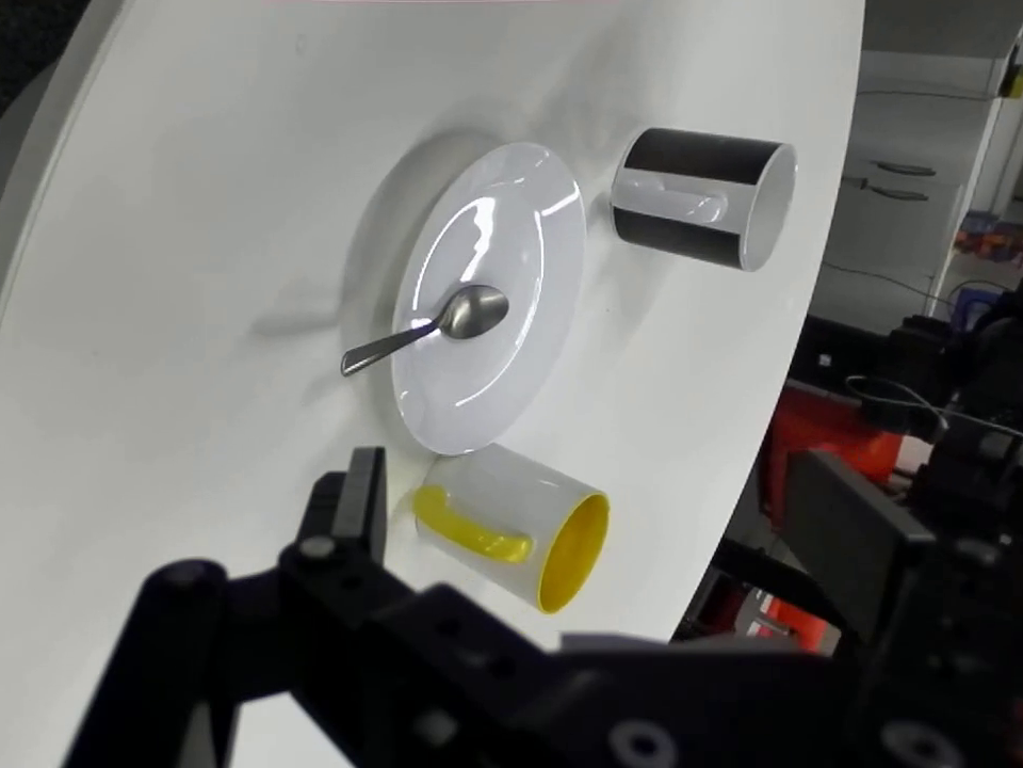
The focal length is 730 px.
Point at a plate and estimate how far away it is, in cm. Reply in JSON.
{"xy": [507, 356], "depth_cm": 48.5}
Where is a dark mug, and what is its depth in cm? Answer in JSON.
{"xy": [703, 200], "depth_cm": 47.8}
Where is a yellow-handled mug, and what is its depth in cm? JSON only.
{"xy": [517, 522], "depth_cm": 42.4}
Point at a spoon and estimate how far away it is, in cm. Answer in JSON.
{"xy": [468, 316], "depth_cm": 42.1}
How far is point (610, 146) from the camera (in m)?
0.504
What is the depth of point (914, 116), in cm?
223.0
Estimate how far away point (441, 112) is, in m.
0.365
